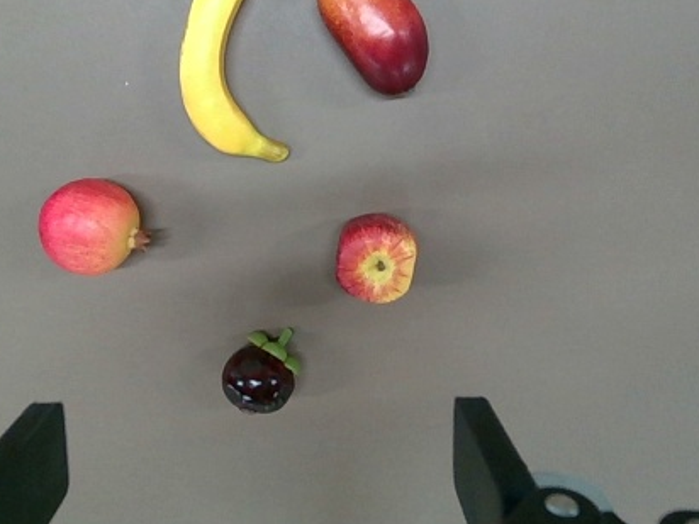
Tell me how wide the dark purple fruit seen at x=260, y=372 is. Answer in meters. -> Something like 0.062 meters.
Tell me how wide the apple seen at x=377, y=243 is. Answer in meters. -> Something like 0.059 meters.
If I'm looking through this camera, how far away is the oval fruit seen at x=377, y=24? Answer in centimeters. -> I'd estimate 47.8 centimeters.
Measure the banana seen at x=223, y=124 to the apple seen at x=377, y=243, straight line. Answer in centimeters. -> Roughly 15.2 centimeters.
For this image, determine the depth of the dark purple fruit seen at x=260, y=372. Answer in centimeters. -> 54.1 centimeters.
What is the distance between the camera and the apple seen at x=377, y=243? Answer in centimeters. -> I'd estimate 50.6 centimeters.
